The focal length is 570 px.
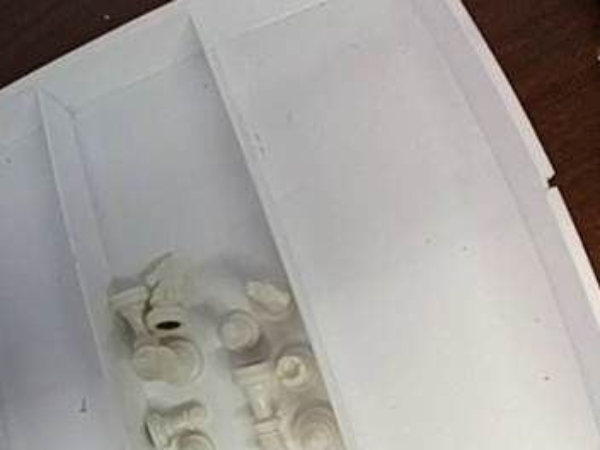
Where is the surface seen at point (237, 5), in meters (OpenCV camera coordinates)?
(-0.026, -0.101, 0.250)

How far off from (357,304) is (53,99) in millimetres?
172

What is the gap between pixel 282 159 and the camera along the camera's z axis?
25.3cm

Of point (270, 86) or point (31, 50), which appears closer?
point (270, 86)

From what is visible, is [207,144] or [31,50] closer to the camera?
[207,144]

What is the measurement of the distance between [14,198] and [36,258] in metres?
0.036

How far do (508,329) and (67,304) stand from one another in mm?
197

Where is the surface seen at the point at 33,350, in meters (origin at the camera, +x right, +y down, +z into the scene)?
(-0.126, 0.059, 0.247)

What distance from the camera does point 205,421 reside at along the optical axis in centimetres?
22.7

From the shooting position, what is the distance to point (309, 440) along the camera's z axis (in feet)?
0.713

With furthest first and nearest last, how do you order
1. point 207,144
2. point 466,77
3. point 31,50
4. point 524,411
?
point 31,50 > point 207,144 > point 466,77 > point 524,411

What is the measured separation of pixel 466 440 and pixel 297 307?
0.293 ft

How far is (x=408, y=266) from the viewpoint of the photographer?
0.770 ft

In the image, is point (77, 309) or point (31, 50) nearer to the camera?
point (77, 309)

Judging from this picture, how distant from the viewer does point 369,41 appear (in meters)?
0.261

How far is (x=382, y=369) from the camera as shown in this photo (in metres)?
0.226

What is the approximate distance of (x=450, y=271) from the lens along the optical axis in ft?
0.761

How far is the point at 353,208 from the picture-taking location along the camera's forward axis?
0.243 meters

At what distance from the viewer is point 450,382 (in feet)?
0.727

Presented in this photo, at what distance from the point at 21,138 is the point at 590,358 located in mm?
286

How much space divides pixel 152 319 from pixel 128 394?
33 millimetres

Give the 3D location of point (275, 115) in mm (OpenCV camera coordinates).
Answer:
(-11, -50, 258)

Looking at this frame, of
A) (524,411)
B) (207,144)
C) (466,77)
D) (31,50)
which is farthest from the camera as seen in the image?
(31,50)
